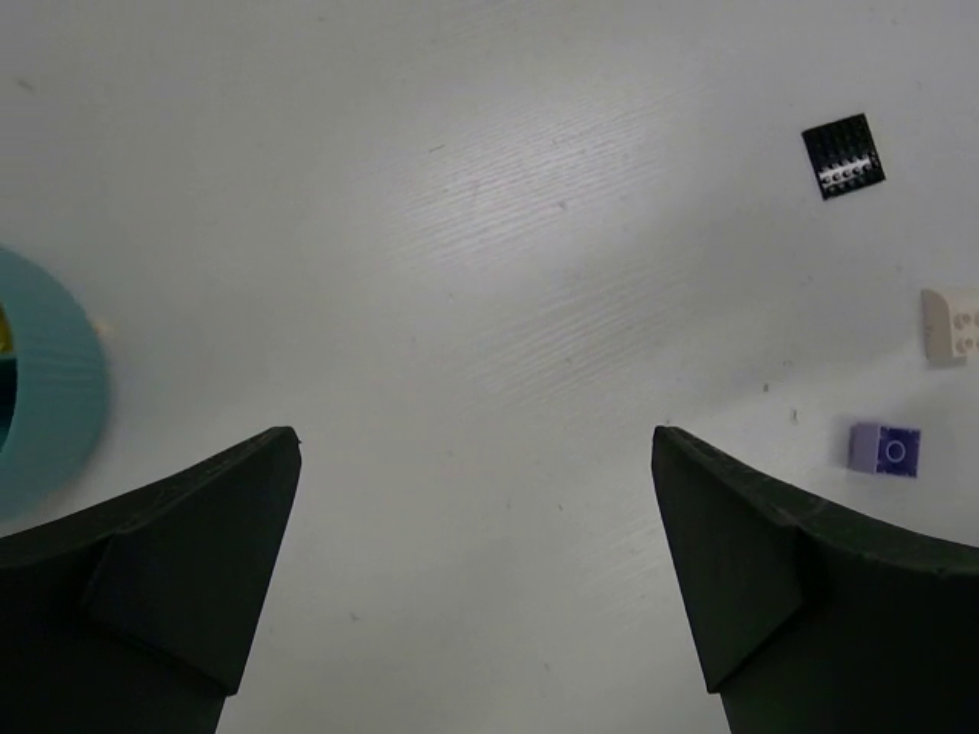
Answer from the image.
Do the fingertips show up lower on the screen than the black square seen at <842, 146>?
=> Yes.
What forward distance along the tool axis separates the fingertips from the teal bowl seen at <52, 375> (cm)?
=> Only counting the approach direction, the teal bowl is forward of the fingertip plane by 7.7 centimetres.
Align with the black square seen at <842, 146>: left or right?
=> To center on the black square seen at <842, 146>, the arm must translate right.
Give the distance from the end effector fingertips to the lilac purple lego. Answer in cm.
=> The separation between the fingertips and the lilac purple lego measures 33.9 centimetres.
